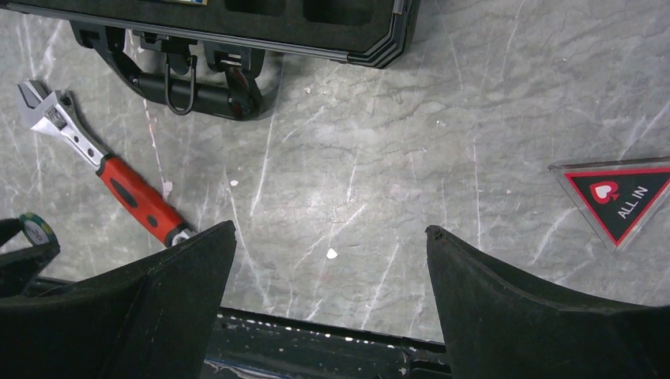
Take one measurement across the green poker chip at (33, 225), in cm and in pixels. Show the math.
Actual size ≈ 2.8 cm
Edge pixels: (25, 213), (45, 243)
Apparent size = √((45 − 25)² + (243 − 213)²) = 36 px
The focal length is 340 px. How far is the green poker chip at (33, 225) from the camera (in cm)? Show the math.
Distance = focal length × actual size ÷ apparent size = 340 × 2.8 ÷ 36 = 26.4 cm
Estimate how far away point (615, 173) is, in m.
0.20
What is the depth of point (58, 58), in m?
0.33
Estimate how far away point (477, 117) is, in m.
0.22
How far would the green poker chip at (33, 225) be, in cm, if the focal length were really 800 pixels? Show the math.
Distance = focal length × actual size ÷ apparent size = 800 × 2.8 ÷ 36 = 62.2 cm
